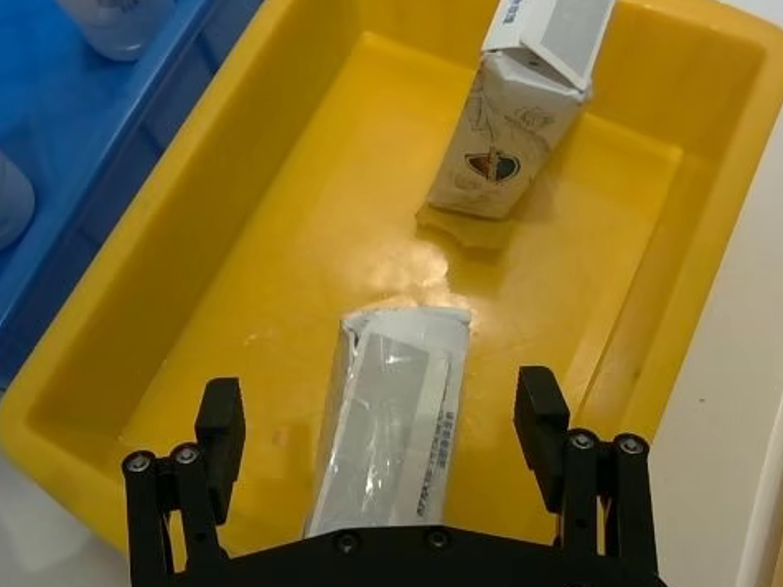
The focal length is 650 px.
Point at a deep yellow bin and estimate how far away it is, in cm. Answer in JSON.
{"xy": [272, 226], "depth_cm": 28.7}
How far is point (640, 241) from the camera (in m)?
0.27
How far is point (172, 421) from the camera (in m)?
0.27
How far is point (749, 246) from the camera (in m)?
0.27
